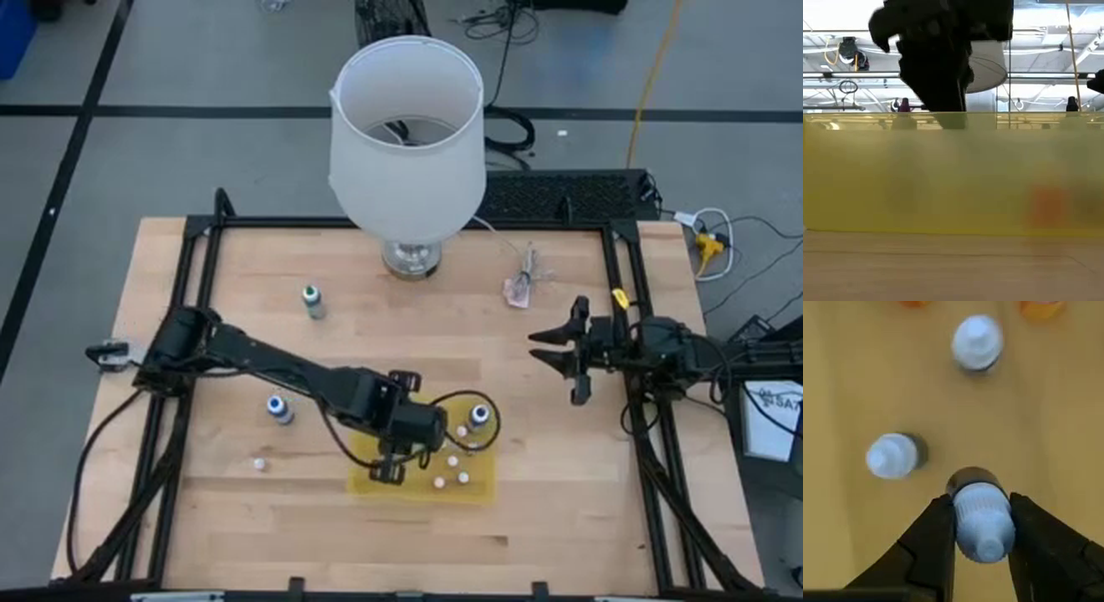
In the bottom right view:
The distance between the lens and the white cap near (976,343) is 0.13 meters.
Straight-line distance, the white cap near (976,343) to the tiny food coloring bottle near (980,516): 0.07 meters.
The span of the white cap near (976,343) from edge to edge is 0.02 meters.
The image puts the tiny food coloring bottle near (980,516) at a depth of 0.09 meters.
